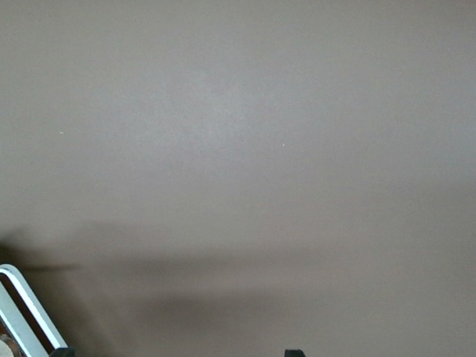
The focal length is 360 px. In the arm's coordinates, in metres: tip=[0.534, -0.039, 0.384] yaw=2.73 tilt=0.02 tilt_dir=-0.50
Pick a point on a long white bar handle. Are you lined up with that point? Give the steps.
Long white bar handle: at (12, 309)
Going straight down, the gripper lands at: (199, 215)
Gap right in the picture ~ -0.207 m
Gap up in the picture ~ -0.078 m
Picture right, in the arm's axes = (cos(yaw), sin(yaw)) = (cos(2.73), sin(2.73)) = (-0.916, 0.400)
Picture up, in the arm's axes = (-sin(yaw), cos(yaw)) = (-0.400, -0.916)
Move = gap right * picture right + gap up * picture up = -0.207 * (-0.916, 0.400) + (-0.078) * (-0.400, -0.916) = (0.221, -0.011) m
New position = tip + move = (0.534, -0.039) + (0.221, -0.011) = (0.755, -0.050) m
Length of the move = sqrt(0.221**2 + (-0.011)**2) = 0.221 m
Lined up (within 0.02 m)? 0.221 >= 0.02, so no
